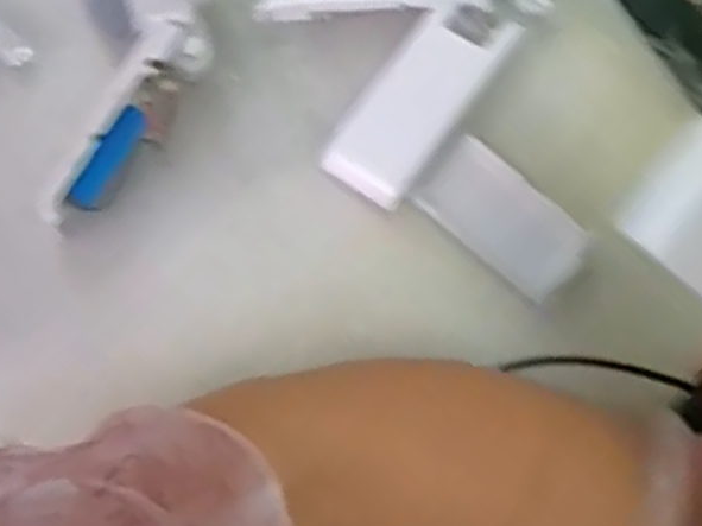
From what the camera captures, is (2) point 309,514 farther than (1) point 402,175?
No

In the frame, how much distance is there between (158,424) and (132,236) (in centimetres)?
11.7

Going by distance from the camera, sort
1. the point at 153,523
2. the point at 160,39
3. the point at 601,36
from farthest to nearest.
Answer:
the point at 601,36, the point at 160,39, the point at 153,523

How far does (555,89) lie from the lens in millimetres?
404

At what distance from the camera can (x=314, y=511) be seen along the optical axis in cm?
31.5

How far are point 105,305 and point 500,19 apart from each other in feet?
0.696

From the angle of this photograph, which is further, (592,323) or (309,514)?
(592,323)

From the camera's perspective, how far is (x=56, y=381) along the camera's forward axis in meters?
0.372

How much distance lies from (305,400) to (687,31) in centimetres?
27.1

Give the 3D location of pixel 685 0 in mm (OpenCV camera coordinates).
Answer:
(160, -126, 452)

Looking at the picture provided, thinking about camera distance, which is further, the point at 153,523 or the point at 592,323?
the point at 592,323

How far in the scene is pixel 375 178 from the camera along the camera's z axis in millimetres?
390

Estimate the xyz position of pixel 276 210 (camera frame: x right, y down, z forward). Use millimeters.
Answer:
(-32, -22, 389)

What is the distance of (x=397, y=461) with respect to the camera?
1.042 feet

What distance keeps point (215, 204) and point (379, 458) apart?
135mm

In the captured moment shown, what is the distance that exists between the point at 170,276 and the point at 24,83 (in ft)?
0.349

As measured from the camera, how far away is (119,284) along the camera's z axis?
0.381 metres

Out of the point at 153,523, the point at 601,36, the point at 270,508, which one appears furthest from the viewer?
the point at 601,36

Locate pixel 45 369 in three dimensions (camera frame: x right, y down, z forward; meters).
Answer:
(-0.125, 0.044, 0.372)

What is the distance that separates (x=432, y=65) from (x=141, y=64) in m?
0.124

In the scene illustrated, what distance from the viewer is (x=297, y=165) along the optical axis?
392mm

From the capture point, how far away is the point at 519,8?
16.38 inches

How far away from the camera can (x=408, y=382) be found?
12.55 inches
